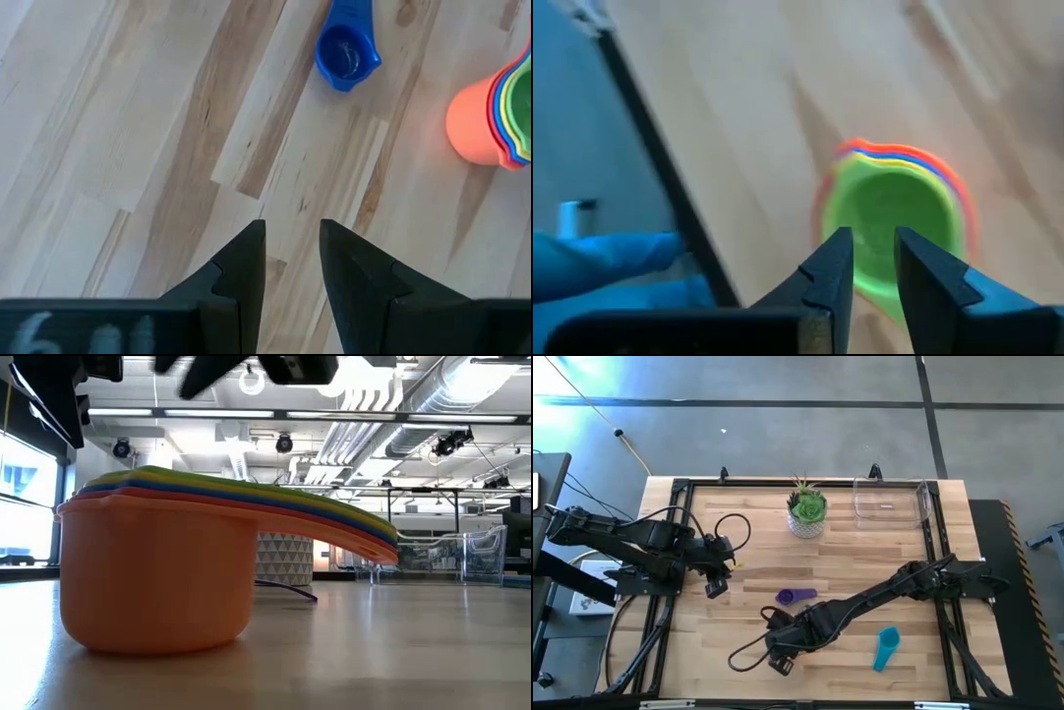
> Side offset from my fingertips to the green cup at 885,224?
Right 1.0 cm.
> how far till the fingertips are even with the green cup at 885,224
6.0 cm.
